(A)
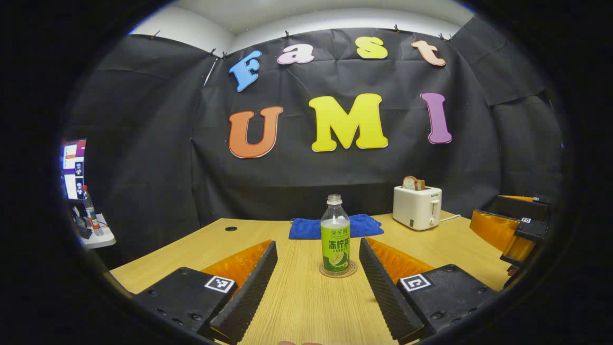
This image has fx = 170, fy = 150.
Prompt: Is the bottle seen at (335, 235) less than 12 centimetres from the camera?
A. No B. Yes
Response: A. No

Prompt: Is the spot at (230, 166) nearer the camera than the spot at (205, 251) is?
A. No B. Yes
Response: A. No

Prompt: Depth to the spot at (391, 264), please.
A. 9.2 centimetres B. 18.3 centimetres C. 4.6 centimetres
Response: A. 9.2 centimetres

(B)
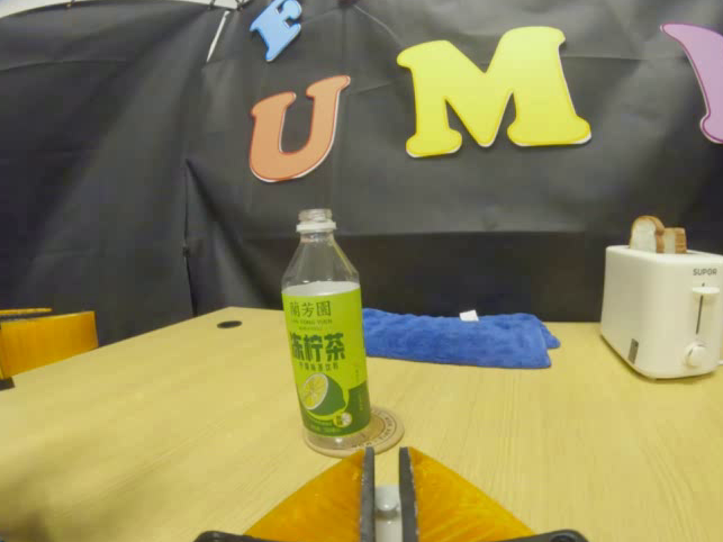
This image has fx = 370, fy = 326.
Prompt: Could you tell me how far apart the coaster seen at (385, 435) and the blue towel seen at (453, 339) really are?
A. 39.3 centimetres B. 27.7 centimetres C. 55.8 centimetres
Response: B. 27.7 centimetres

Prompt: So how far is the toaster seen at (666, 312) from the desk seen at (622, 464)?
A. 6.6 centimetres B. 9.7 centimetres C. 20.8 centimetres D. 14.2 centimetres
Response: C. 20.8 centimetres

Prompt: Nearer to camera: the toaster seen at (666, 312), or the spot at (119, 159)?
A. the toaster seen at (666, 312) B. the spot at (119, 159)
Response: A. the toaster seen at (666, 312)

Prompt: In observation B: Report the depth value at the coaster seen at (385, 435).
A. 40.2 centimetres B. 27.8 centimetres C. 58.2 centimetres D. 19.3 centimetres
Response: B. 27.8 centimetres

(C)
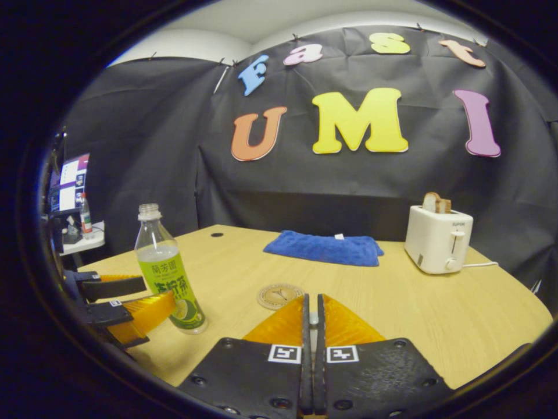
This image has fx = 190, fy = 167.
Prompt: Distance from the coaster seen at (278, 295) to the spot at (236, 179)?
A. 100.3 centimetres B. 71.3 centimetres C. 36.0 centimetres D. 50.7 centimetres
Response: B. 71.3 centimetres

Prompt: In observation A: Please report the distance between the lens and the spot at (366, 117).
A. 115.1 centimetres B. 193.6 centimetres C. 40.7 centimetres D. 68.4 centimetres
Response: D. 68.4 centimetres

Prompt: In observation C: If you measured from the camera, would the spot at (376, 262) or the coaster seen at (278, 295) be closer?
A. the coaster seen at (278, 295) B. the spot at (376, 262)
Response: A. the coaster seen at (278, 295)

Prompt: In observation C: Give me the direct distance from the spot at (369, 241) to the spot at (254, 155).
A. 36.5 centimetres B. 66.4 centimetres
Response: B. 66.4 centimetres

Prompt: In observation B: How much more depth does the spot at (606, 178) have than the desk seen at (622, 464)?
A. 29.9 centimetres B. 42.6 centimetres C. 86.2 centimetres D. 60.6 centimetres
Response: A. 29.9 centimetres

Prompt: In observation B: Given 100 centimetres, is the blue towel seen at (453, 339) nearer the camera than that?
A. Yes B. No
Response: A. Yes

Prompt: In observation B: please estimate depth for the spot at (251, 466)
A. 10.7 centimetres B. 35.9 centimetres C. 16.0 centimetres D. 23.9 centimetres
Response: D. 23.9 centimetres

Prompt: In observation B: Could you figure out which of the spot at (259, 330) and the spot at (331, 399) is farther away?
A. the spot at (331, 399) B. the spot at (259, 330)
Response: B. the spot at (259, 330)

